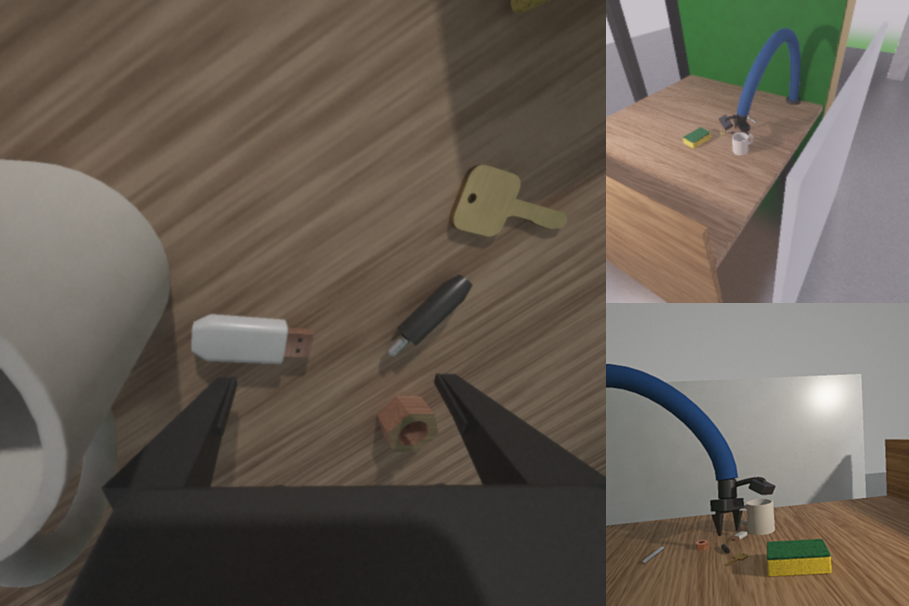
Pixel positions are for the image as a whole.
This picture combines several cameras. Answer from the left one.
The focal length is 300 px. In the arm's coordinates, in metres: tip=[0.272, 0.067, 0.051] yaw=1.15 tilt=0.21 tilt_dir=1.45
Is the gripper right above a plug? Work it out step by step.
Plug: pixel (431, 313)
Where the gripper would land: (320, 350)
Gap right in the image ≈ 0.047 m
Gap up in the image ≈ 0.018 m
Image right, in the arm's axes = (cos(yaw), sin(yaw)) = (cos(1.15), sin(1.15)) = (0.408, 0.913)
Image up, in the arm's axes = (-sin(yaw), cos(yaw)) = (-0.913, 0.408)
Move = gap right × image right + gap up × image up = 0.047 × (0.408, 0.913) + 0.018 × (-0.913, 0.408) = (0.003, 0.050) m
Goal = tip + move = (0.272, 0.067) + (0.003, 0.050) = (0.275, 0.117) m
Length of the move = √(0.003² + 0.050²) = 0.050 m
Lined up (within 0.02 m)? 0.050 ≥ 0.02, so no
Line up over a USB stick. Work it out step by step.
USB stick: pixel (248, 339)
Where the gripper would land: (320, 350)
Gap right in the image ≈ -0.032 m
Gap up in the image ≈ 0.015 m
Image right, in the arm's axes = (cos(yaw), sin(yaw)) = (cos(1.15), sin(1.15)) = (0.408, 0.913)
Image up, in the arm's axes = (-sin(yaw), cos(yaw)) = (-0.913, 0.408)
Move = gap right × image right + gap up × image up = -0.032 × (0.408, 0.913) + 0.015 × (-0.913, 0.408) = (-0.027, -0.023) m
Goal = tip + move = (0.272, 0.067) + (-0.027, -0.023) = (0.245, 0.044) m
Length of the move = √((-0.027)² + (-0.023)²) = 0.035 m
Lined up already (within 0.02 m)? 0.035 ≥ 0.02, so no
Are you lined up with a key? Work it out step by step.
Key: pixel (495, 203)
Where the gripper would land: (320, 350)
Gap right in the image ≈ 0.074 m
Gap up in the image ≈ 0.062 m
Image right, in the arm's axes = (cos(yaw), sin(yaw)) = (cos(1.15), sin(1.15)) = (0.408, 0.913)
Image up, in the arm's axes = (-sin(yaw), cos(yaw)) = (-0.913, 0.408)
Move = gap right × image right + gap up × image up = 0.074 × (0.408, 0.913) + 0.062 × (-0.913, 0.408) = (-0.026, 0.093) m
Goal = tip + move = (0.272, 0.067) + (-0.026, 0.093) = (0.246, 0.160) m
Length of the move = √((-0.026)² + 0.093²) = 0.097 m
Lined up (within 0.02 m)? 0.097 ≥ 0.02, so no
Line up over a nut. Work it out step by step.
Nut: pixel (403, 415)
Where the gripper would land: (320, 350)
Gap right in the image ≈ 0.039 m
Gap up in the image ≈ -0.036 m
Image right, in the arm's axes = (cos(yaw), sin(yaw)) = (cos(1.15), sin(1.15)) = (0.408, 0.913)
Image up, in the arm's axes = (-sin(yaw), cos(yaw)) = (-0.913, 0.408)
Move = gap right × image right + gap up × image up = 0.039 × (0.408, 0.913) + (-0.036) × (-0.913, 0.408) = (0.049, 0.021) m
Goal = tip + move = (0.272, 0.067) + (0.049, 0.021) = (0.321, 0.088) m
Length of the move = √(0.049² + 0.021²) = 0.053 m
Lined up already (within 0.02 m)? 0.053 ≥ 0.02, so no
